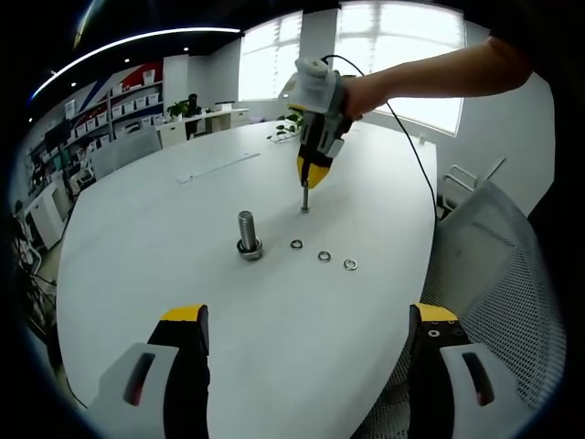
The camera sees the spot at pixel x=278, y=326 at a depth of 18 cm.
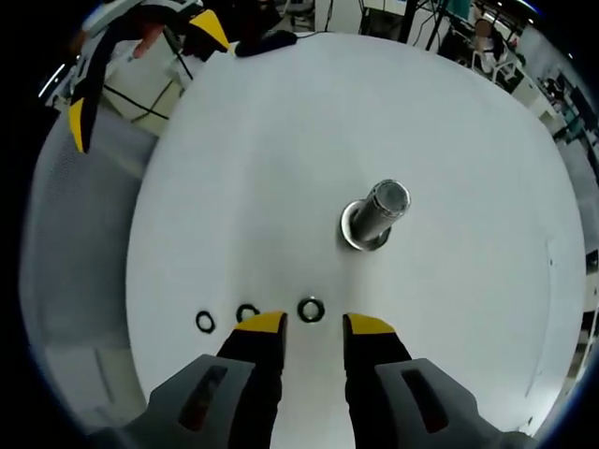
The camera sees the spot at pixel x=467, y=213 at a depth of 15 cm.
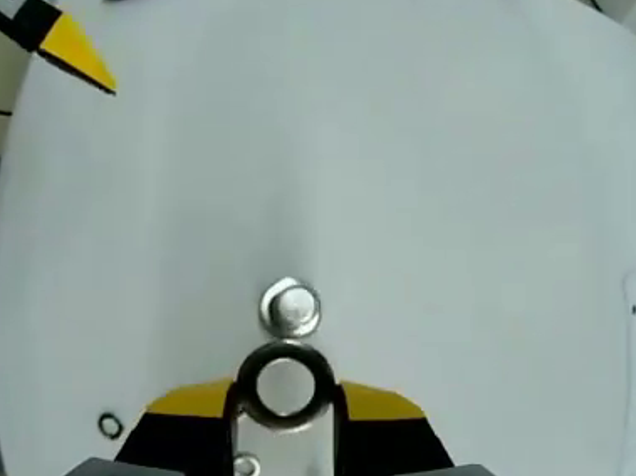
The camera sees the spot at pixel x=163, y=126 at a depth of 23 cm.
